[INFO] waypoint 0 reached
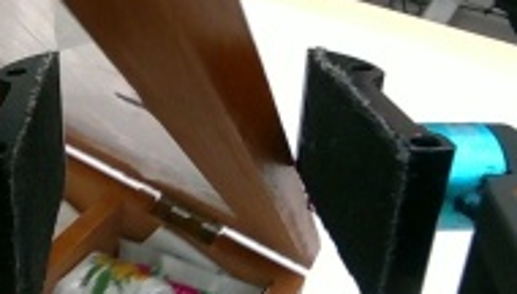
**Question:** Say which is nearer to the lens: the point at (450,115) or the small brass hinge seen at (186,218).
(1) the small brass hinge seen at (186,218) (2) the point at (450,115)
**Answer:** (1) the small brass hinge seen at (186,218)

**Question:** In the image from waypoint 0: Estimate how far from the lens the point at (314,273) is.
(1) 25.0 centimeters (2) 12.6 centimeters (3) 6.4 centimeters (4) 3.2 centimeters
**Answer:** (1) 25.0 centimeters

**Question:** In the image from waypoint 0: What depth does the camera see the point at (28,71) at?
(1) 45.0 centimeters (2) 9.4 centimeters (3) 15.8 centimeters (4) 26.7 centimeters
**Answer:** (2) 9.4 centimeters

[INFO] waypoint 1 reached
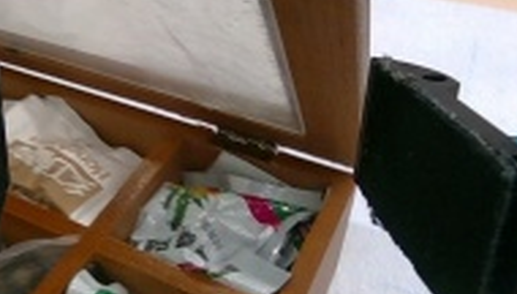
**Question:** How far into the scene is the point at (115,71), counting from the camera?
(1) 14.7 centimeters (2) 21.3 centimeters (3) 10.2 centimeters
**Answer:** (2) 21.3 centimeters

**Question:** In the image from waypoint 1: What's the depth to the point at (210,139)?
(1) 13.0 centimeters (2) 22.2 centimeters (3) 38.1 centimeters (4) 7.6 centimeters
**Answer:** (2) 22.2 centimeters

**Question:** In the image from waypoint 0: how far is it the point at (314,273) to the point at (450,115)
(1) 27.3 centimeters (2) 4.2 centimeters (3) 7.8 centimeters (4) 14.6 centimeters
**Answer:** (4) 14.6 centimeters

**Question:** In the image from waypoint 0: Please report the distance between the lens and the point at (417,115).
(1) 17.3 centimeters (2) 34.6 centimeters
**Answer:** (2) 34.6 centimeters

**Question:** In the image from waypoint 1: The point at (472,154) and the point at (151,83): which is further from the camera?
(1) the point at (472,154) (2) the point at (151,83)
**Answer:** (2) the point at (151,83)

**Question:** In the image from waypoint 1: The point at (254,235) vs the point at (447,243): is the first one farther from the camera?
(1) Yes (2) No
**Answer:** (1) Yes

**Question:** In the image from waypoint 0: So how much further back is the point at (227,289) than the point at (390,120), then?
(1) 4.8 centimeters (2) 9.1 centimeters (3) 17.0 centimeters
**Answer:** (2) 9.1 centimeters

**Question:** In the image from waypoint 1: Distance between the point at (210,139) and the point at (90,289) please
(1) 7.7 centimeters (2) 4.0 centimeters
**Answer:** (1) 7.7 centimeters

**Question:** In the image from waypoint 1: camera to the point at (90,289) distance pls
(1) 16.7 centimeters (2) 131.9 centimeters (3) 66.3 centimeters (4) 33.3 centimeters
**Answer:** (1) 16.7 centimeters

